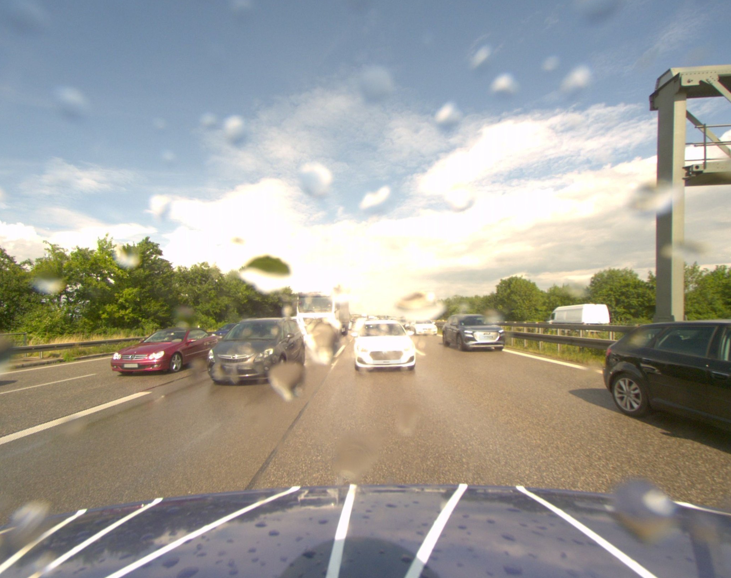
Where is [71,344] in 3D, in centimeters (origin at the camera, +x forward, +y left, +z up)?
(1560, 1477, -280)

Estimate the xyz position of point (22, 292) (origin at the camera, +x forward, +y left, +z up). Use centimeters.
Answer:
(1897, 2074, -26)

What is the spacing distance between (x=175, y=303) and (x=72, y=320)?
959 centimetres

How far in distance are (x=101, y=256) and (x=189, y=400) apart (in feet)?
72.9

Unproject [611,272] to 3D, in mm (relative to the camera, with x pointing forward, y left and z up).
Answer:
(50881, -37031, 2178)

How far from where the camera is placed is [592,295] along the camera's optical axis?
172 ft

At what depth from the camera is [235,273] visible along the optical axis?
49.6m

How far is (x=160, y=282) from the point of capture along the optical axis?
26.6 metres

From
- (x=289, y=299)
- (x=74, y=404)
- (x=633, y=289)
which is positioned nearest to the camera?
(x=74, y=404)

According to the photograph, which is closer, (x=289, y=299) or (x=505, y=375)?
(x=505, y=375)

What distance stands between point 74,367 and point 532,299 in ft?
270

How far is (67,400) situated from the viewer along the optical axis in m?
6.85

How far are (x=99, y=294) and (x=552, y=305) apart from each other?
2451 inches

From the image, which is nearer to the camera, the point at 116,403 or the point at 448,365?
the point at 116,403

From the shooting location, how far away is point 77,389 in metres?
8.04

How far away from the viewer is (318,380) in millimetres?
8537

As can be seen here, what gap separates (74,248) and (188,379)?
66.5 feet

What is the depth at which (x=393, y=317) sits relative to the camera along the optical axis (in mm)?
61532

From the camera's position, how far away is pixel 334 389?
7.39 meters

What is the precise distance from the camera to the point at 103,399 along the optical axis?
6871 mm

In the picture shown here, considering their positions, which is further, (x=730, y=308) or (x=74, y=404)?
(x=730, y=308)

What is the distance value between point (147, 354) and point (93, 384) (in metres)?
1.54

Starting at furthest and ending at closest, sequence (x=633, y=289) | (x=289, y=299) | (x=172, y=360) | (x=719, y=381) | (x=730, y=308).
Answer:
(x=289, y=299) → (x=633, y=289) → (x=730, y=308) → (x=172, y=360) → (x=719, y=381)
